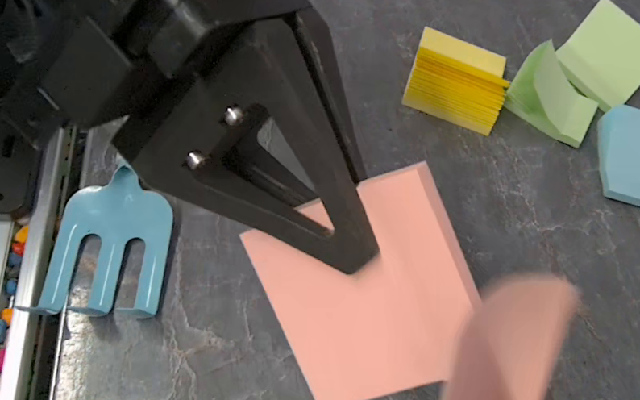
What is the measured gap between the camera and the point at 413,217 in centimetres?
16.6

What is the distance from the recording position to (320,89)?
0.18 metres

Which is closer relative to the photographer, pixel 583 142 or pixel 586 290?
pixel 586 290

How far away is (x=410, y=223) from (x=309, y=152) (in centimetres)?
3.7

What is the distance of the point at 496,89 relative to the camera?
0.41 m

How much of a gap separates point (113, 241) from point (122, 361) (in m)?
0.07

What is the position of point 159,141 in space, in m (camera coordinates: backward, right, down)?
(-0.168, -0.044, -0.015)

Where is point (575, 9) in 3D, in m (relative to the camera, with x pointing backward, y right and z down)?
(-0.519, 0.256, -0.178)

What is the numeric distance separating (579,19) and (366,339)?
46.2 centimetres

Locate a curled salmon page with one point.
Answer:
(500, 389)

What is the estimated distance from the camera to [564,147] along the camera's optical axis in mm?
439

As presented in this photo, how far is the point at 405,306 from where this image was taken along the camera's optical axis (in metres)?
0.17

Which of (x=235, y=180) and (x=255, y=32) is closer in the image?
(x=255, y=32)

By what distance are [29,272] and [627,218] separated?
428mm

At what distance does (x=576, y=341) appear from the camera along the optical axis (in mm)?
361

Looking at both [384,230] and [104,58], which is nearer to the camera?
[104,58]

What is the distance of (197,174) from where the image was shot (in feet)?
0.56

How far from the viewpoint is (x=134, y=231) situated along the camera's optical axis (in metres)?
0.37
